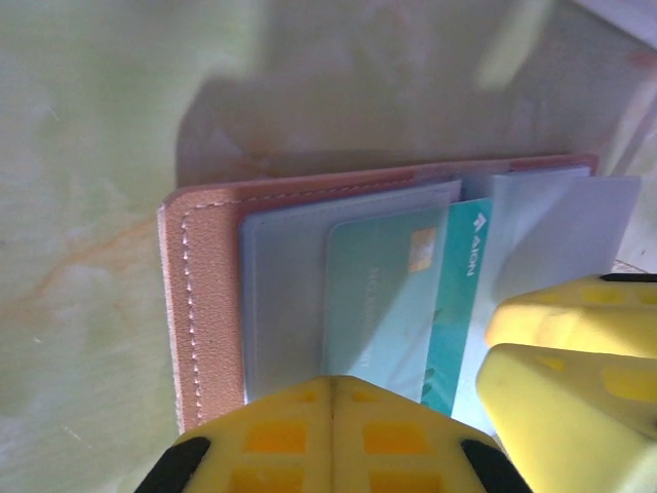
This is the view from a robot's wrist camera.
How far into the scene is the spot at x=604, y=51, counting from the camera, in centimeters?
14.2
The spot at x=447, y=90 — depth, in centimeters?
10.2
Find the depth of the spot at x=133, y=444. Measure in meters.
0.081
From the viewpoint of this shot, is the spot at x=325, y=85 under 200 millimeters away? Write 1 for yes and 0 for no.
1
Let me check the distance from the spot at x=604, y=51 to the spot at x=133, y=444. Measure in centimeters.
18.5
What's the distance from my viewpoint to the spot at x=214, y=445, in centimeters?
6.3
